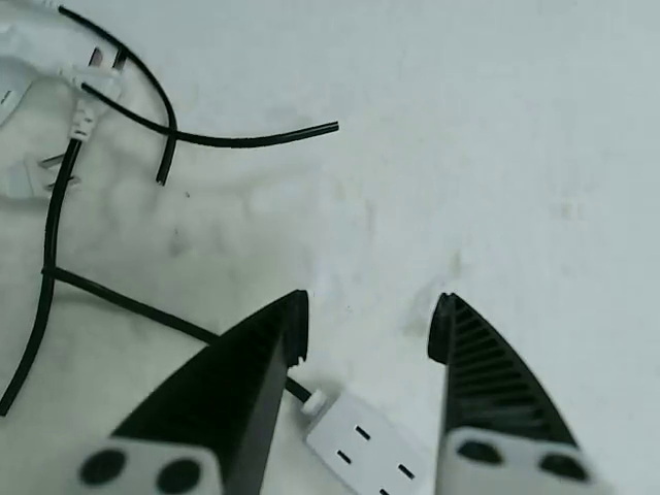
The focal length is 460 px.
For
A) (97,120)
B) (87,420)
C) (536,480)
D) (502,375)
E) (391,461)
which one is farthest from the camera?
(97,120)

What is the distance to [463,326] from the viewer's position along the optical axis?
118 millimetres

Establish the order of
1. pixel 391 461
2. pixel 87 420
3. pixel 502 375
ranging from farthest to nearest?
pixel 87 420, pixel 391 461, pixel 502 375

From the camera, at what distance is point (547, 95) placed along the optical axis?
0.762ft

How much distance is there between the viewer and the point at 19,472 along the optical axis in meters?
0.20

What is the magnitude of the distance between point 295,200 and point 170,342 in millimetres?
87

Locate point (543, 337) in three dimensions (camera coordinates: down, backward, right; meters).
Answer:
(0.041, -0.211, 0.092)

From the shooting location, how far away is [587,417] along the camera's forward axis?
20.5cm

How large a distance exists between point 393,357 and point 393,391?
0.048ft

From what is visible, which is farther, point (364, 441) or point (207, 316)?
point (207, 316)

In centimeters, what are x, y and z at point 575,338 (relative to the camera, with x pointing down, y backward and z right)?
(4.1, -21.1, 10.6)

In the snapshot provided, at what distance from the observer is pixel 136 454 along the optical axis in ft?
0.24

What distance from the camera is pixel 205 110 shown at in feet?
0.76

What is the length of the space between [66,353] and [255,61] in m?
0.17

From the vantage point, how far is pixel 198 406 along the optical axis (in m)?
0.09

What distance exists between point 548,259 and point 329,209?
0.344 feet

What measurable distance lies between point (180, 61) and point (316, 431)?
0.622 ft

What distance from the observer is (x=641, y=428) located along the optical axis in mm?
204

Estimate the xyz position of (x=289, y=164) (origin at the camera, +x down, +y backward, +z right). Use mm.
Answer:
(-41, -226, -25)

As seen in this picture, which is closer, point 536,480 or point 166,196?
point 536,480

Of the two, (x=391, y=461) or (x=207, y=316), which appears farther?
(x=207, y=316)

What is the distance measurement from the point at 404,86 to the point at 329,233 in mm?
84

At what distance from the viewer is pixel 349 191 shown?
8.81 inches
